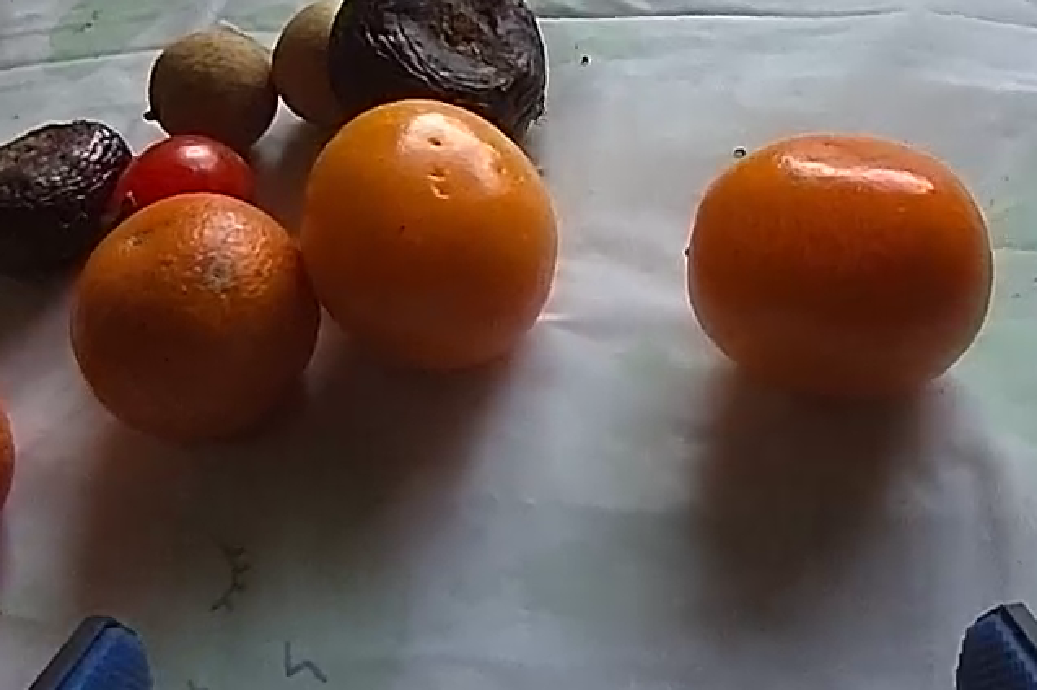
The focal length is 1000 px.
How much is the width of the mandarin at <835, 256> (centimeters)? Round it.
4
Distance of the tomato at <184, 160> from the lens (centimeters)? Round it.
17
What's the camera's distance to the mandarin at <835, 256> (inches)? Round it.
5
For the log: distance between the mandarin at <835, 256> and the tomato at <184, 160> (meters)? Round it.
0.11
